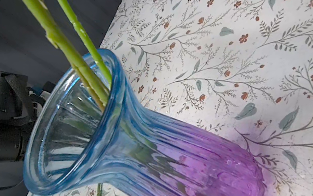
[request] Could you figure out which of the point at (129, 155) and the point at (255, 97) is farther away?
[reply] The point at (255, 97)
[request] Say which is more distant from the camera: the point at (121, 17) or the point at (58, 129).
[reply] The point at (121, 17)
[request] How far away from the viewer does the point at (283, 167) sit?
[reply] 0.285 meters
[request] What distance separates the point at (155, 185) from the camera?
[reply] 0.213 meters
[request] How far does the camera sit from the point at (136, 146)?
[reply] 0.186 meters
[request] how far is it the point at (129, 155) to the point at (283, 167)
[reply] 0.193 meters
